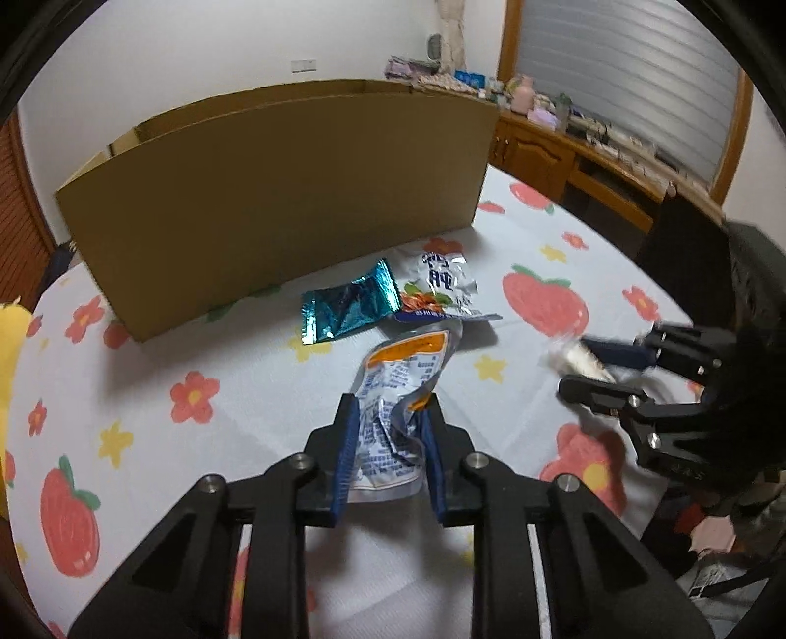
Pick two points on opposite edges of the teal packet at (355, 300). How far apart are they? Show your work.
Physical size ≈ 6.0 cm
Edges: (302, 324), (395, 283)
Apparent size = √((395 - 302)² + (324 - 283)²) = 102 px
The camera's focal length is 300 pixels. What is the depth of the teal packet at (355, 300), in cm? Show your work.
Distance from the camera = focal length · physical size / apparent size = 300 · 6.0 / 102 = 17.6 cm
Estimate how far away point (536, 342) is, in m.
0.18
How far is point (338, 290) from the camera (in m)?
0.18
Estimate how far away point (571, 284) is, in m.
0.23
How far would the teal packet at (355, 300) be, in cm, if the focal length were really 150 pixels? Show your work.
Distance from the camera = focal length · physical size / apparent size = 150 · 6.0 / 102 = 8.8 cm
